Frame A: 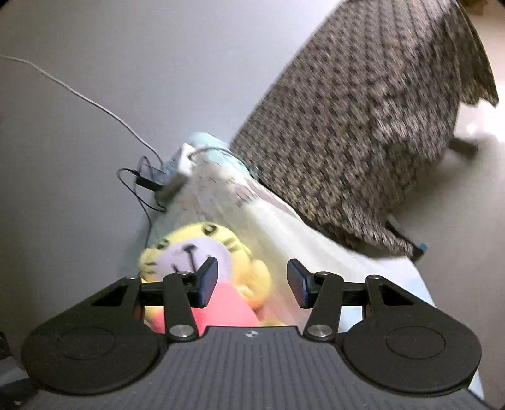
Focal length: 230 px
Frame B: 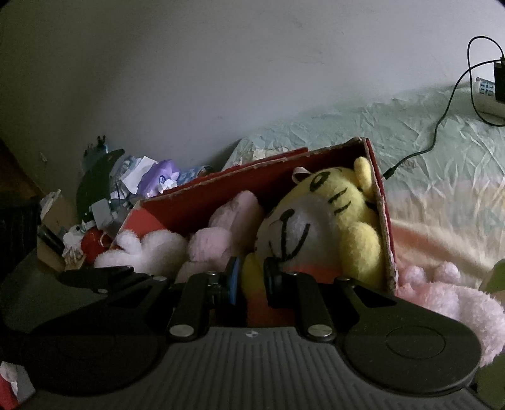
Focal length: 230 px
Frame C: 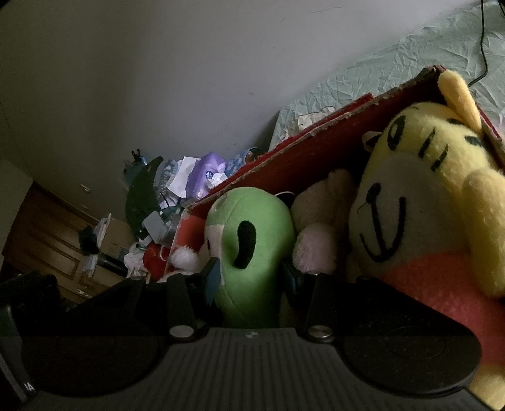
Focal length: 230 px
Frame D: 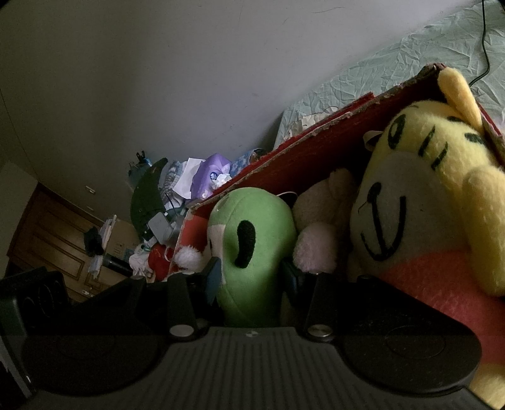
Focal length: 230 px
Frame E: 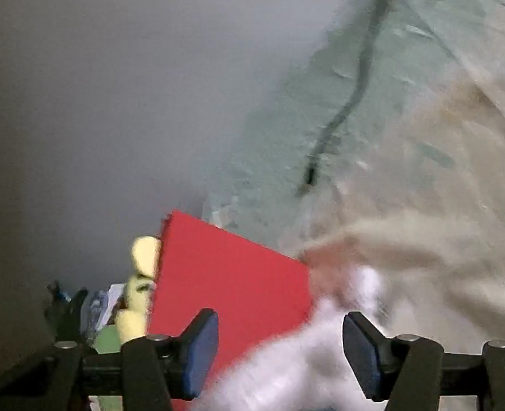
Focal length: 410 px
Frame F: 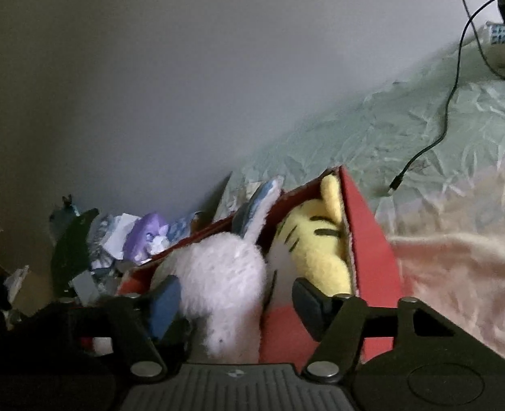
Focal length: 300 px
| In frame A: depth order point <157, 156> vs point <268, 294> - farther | point <157, 156> |
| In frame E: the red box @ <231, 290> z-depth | 0.30 m |
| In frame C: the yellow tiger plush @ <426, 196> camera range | 0.07 m |
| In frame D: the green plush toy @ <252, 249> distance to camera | 0.12 m |
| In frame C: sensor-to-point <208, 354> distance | 0.05 m |
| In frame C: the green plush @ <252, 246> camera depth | 0.12 m |
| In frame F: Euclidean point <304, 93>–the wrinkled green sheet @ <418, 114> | 0.23 m |
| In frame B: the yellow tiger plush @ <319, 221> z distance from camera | 0.13 m |
